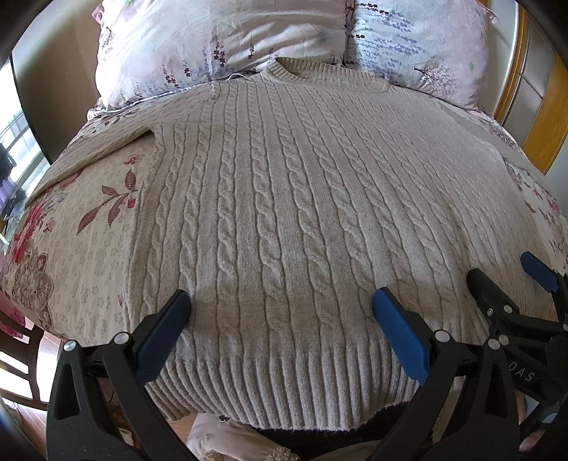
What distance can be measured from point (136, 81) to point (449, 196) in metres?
0.504

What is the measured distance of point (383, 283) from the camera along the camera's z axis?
0.367ft

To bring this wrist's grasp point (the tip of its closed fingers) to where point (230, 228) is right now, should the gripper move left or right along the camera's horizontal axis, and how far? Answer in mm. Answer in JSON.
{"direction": "left", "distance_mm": 32}

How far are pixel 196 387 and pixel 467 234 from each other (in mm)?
209

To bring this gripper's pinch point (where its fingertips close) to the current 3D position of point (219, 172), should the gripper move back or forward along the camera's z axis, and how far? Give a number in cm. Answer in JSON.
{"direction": "forward", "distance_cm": 3.3}

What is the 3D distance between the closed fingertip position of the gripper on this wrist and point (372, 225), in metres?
0.069

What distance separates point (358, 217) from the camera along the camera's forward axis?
13.7 centimetres

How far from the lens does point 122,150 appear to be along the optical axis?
0.210 meters

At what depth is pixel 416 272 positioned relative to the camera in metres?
0.113

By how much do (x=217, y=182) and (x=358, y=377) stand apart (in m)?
0.156

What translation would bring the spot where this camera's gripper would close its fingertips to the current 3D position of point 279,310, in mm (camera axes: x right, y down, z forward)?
(-2, 5, -24)

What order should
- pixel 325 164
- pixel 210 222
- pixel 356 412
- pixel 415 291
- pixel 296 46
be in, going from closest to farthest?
pixel 356 412, pixel 415 291, pixel 210 222, pixel 325 164, pixel 296 46

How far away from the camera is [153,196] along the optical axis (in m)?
0.150

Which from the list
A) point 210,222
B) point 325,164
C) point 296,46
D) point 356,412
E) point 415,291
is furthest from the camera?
point 296,46

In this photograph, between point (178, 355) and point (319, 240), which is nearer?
point (178, 355)

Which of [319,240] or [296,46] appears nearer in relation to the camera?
[319,240]

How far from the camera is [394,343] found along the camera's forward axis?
78mm

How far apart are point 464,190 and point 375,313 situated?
163mm

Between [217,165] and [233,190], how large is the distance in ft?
0.118

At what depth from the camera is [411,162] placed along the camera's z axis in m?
0.174

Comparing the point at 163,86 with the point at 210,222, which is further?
the point at 163,86

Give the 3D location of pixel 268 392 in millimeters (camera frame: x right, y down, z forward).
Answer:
(-7, 77, 84)

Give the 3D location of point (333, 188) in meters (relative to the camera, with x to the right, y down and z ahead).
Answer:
(0.036, -0.031, 0.152)

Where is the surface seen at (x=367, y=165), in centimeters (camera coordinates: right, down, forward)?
(7.1, -5.6, 16.9)

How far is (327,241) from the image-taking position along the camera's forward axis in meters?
0.128

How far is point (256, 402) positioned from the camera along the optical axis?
81mm

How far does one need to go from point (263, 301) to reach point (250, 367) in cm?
3.5
